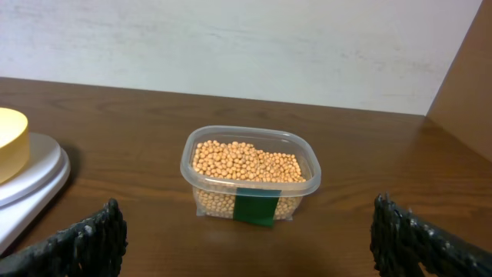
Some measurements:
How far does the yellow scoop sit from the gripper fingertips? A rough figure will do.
29 cm
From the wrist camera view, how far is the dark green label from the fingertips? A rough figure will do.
19 cm
